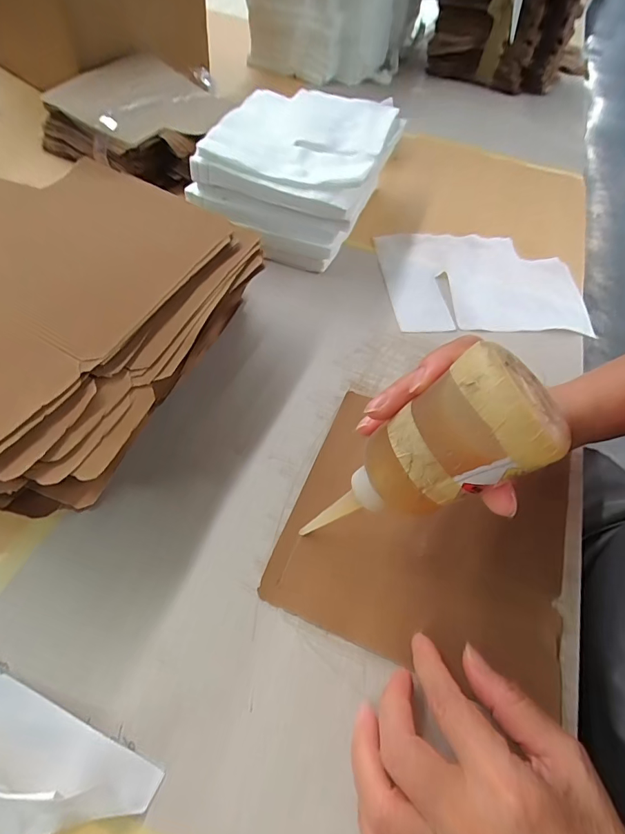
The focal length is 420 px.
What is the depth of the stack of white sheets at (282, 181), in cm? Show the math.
Edges: (390, 98), (294, 267)
Real size ≈ 24.5 cm
Size in pixels = √((390 − 294)² + (267 − 98)²) = 194 px
Distance from the camera = focal length × real size ÷ size in pixels = 420 × 24.5 ÷ 194 = 53.0 cm
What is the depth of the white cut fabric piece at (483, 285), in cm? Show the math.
Edges: (385, 285), (579, 289)
Real size ≈ 23.3 cm
Size in pixels = √((579 − 385)² + (289 − 285)²) = 194 px
Distance from the camera = focal length × real size ÷ size in pixels = 420 × 23.3 ÷ 194 = 50.4 cm
